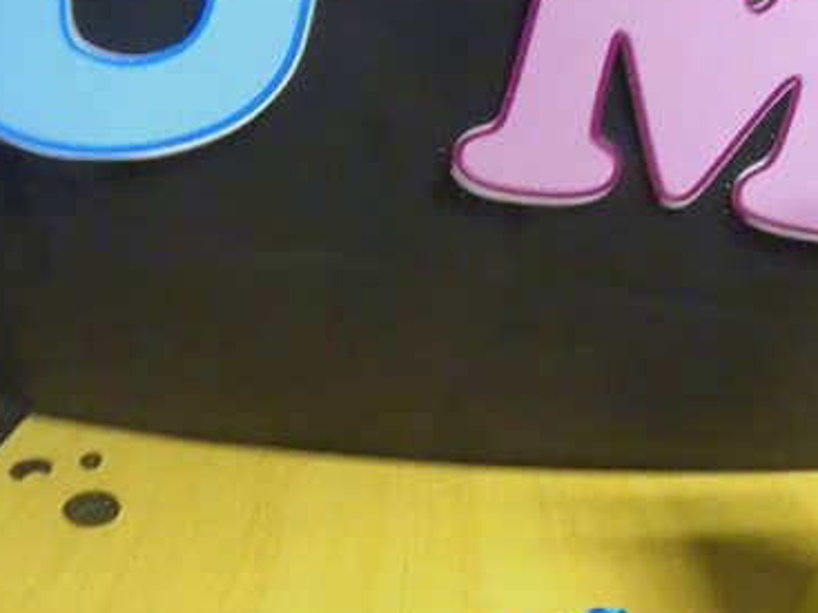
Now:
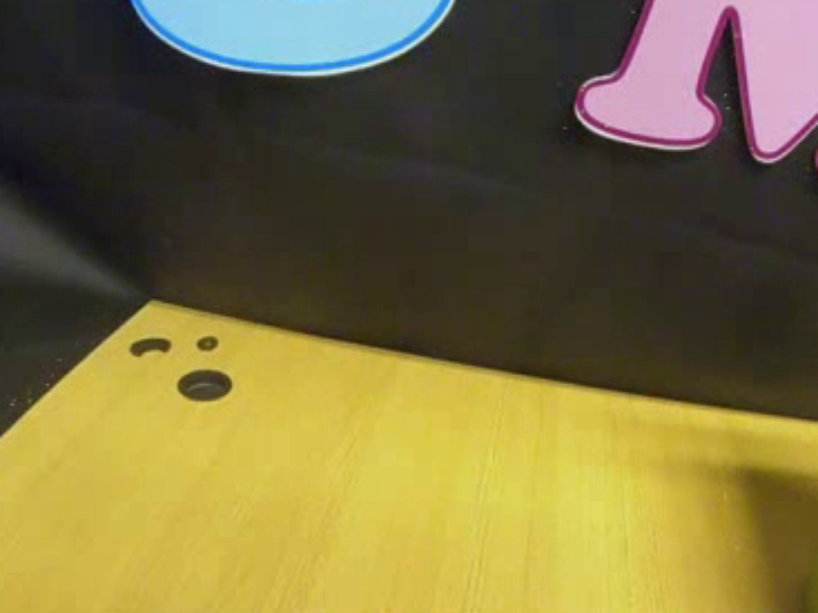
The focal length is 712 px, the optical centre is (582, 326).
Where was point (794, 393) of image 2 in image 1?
[735, 456]
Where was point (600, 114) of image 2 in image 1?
[483, 170]
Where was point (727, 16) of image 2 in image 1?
[619, 42]
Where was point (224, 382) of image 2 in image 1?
[111, 502]
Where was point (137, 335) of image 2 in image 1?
[16, 456]
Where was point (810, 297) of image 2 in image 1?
[740, 347]
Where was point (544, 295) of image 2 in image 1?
[445, 376]
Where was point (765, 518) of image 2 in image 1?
[725, 591]
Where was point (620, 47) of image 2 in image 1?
[500, 90]
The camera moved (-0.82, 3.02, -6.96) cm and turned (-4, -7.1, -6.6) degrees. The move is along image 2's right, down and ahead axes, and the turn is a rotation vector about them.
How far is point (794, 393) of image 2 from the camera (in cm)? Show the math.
Match in image 1: (735, 456)
Lens distortion: too large to triangulate
Estimated depth ≈ 72.1 cm
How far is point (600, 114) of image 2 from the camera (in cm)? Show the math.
Match in image 1: (483, 170)
Lens distortion: too large to triangulate
Estimated depth ≈ 53.5 cm
